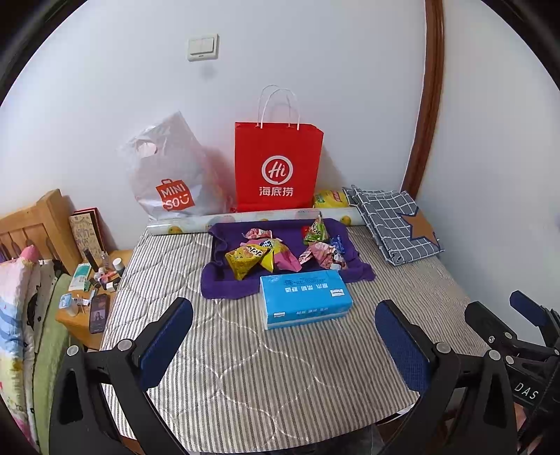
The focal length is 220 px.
Q: Range to pixel [328, 197]?
A: 27.3 inches.
Q: Estimate how far from the lens pixel [392, 289] is.
A: 18.0 inches.
Q: How far does the camera sit from pixel [124, 284]?
A: 15.4 inches.
Q: How far back from the lens is pixel [322, 91]?
A: 21.4 inches.
Q: Which is farther from the spot the photo was taken from, pixel [426, 124] or pixel [162, 79]?
A: Pixel [426, 124].
